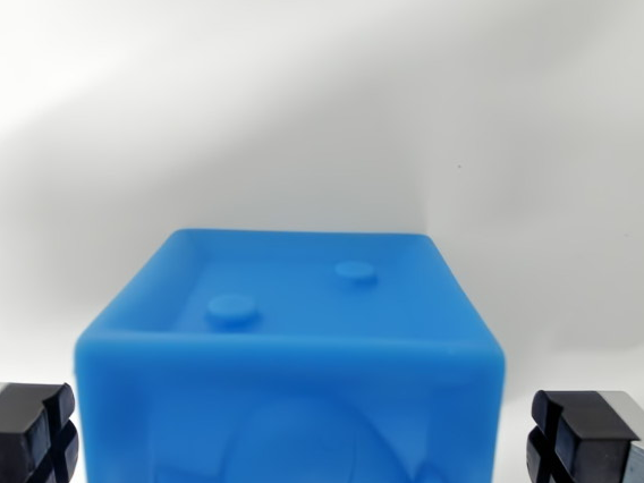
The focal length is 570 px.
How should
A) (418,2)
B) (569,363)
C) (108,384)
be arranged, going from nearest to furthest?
(108,384) → (418,2) → (569,363)

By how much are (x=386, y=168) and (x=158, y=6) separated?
52 millimetres

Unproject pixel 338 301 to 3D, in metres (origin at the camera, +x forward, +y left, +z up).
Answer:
(0.089, -0.003, -0.009)

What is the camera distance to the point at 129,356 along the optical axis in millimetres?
72

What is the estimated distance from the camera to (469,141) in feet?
0.373

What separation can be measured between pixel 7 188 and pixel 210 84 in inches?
1.83

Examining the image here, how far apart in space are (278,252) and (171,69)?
40 millimetres

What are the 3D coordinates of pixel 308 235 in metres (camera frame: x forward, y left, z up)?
(0.118, 0.003, 0.001)

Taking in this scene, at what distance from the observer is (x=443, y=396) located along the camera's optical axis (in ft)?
0.243

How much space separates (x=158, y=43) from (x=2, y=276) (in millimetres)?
59

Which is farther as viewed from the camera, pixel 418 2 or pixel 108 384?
pixel 418 2

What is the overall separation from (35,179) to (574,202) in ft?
0.355

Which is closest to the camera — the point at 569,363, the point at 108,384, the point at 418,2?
the point at 108,384

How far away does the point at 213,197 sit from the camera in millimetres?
117

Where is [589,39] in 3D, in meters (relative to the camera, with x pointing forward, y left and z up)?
(0.109, -0.050, 0.038)

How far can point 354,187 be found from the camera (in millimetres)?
116

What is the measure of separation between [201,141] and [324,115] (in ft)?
0.081

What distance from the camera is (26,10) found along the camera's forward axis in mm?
106

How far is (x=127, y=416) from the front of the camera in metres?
0.074

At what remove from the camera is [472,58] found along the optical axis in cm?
10.9

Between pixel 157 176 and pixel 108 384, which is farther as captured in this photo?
pixel 157 176

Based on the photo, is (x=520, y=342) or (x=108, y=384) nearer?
(x=108, y=384)

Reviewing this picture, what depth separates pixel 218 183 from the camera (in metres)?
0.116
